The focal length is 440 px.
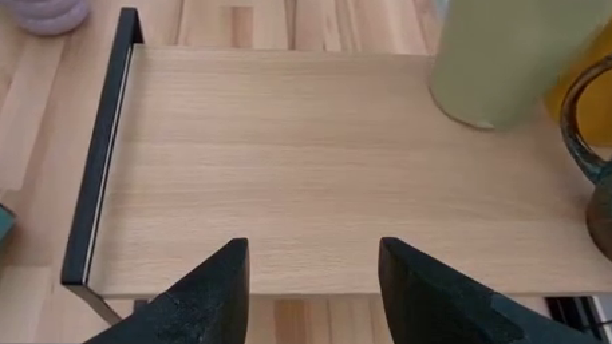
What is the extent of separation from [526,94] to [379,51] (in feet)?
0.989

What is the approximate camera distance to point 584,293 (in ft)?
0.939

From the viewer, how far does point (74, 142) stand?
17.62 inches

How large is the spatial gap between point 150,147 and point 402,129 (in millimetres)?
182

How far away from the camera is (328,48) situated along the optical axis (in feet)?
1.866

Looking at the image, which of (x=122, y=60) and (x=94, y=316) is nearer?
(x=122, y=60)

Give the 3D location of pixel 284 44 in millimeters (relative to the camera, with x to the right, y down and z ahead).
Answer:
(-28, -164, 563)

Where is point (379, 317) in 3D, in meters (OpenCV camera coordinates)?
(0.067, 0.134, 0.400)

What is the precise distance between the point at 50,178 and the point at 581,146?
458 mm

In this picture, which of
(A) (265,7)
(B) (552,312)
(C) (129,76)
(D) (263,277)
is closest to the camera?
(D) (263,277)

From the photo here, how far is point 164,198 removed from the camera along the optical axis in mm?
272

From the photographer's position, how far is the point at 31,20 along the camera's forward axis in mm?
488

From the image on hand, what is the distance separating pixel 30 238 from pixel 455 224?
37.1 cm

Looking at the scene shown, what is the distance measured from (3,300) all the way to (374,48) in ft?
1.636

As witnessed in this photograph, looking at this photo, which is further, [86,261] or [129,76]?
[129,76]

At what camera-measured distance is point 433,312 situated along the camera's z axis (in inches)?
3.09

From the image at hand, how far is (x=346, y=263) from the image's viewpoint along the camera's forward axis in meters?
0.270

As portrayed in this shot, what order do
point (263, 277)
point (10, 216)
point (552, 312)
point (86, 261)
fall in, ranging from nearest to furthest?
1. point (86, 261)
2. point (263, 277)
3. point (10, 216)
4. point (552, 312)

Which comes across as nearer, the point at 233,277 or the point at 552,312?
the point at 233,277

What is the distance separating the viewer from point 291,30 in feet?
1.894

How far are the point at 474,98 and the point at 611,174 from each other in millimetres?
95

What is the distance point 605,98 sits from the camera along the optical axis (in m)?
0.310

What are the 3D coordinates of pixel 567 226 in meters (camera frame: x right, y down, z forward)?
(0.180, 0.038, 0.309)
